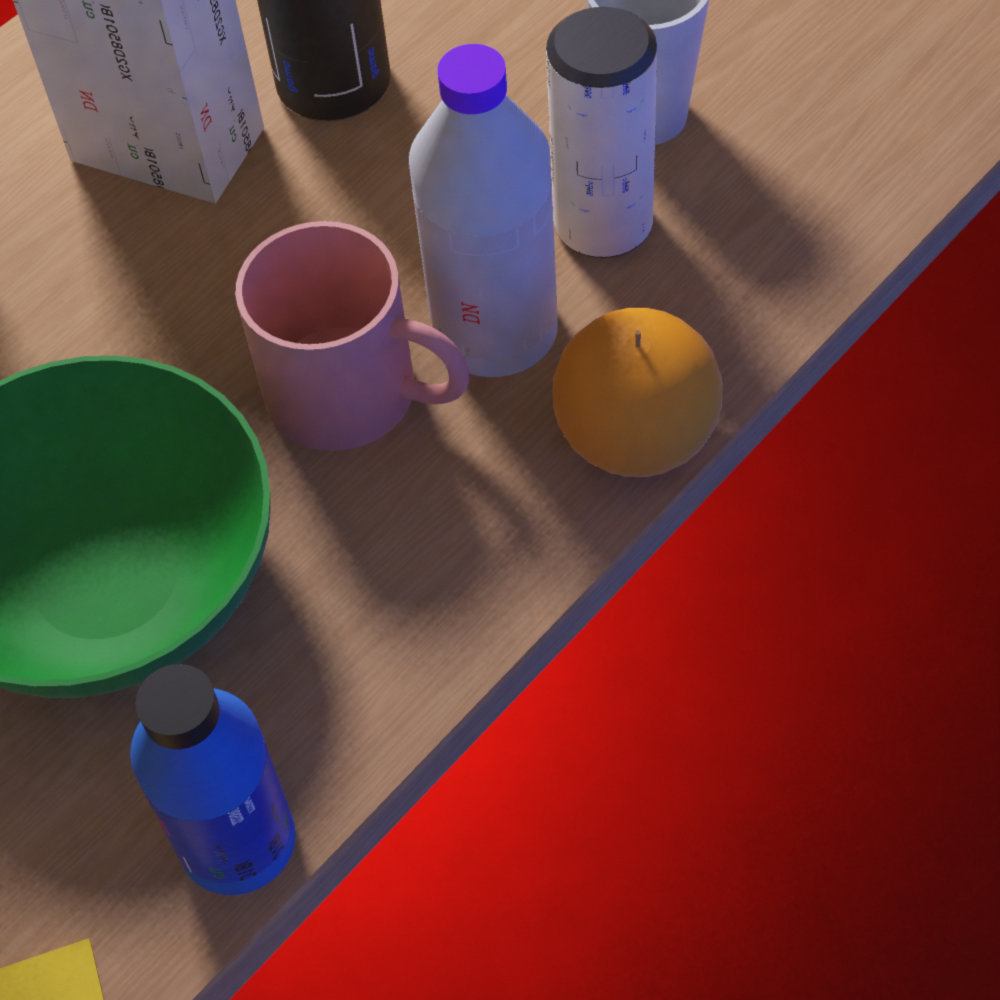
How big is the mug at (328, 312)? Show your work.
True size ≈ 11.2 cm
Opposite edges: (286, 228), (388, 430)
Size in the image = √((388 - 286)² + (430 - 228)²) = 226 px
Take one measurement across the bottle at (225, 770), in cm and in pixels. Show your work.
True size ≈ 5.0 cm
Opposite edges: (152, 807), (267, 749)
Size in the image = √((267 - 152)² + (807 - 749)²) = 129 px
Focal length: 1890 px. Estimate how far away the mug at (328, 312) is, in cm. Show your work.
Distance from the camera = focal length × true size / size in the image = 1890 × 11.2 / 226 = 93.7 cm
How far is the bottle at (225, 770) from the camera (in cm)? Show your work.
Distance from the camera = focal length × true size / size in the image = 1890 × 5.0 / 129 = 73.3 cm
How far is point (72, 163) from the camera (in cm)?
106.1
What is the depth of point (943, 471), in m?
1.735
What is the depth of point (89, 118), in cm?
102.0
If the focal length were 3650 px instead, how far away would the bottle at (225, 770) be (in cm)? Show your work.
Distance from the camera = focal length × true size / size in the image = 3650 × 5.0 / 129 = 141.5 cm
